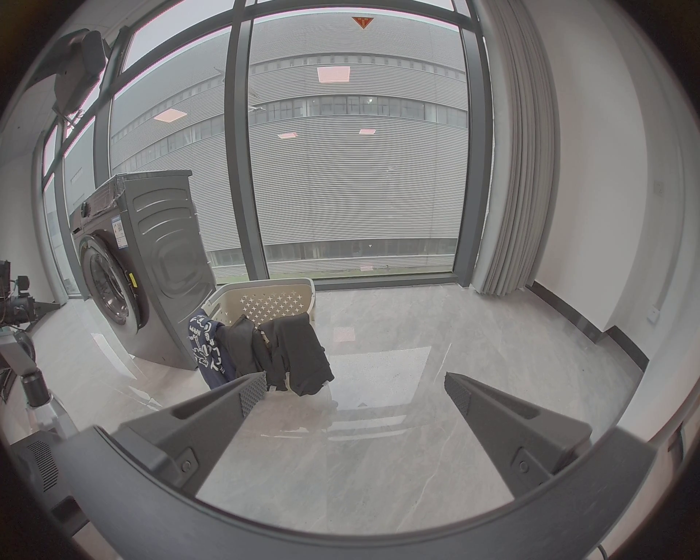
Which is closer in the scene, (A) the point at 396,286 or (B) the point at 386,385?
(B) the point at 386,385

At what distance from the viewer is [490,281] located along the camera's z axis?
110.5cm

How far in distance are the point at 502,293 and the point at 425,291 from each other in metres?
0.56

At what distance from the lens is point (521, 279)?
1.14 metres

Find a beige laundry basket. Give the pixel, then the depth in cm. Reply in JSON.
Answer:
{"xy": [267, 299], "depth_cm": 71.5}

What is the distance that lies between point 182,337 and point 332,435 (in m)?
0.71

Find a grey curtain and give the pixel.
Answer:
(522,146)

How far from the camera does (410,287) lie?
1325 millimetres

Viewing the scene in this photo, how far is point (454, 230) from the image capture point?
4.182 feet

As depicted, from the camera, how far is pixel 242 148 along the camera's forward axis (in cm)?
86.4

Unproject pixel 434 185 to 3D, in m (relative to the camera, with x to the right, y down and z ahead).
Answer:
(0.558, -0.626, 1.123)

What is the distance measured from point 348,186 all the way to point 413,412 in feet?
3.92

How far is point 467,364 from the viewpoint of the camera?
2.305 feet

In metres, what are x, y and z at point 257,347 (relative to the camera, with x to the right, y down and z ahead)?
(-0.255, 0.187, 0.474)

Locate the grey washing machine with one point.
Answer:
(143, 258)

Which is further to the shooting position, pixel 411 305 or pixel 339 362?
pixel 411 305

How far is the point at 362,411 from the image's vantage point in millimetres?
563

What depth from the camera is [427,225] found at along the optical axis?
1245 mm

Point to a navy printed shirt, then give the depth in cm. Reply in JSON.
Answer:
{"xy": [207, 347], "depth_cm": 43.8}

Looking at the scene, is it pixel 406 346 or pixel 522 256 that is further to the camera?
pixel 522 256

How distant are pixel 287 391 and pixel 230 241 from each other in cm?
106.2
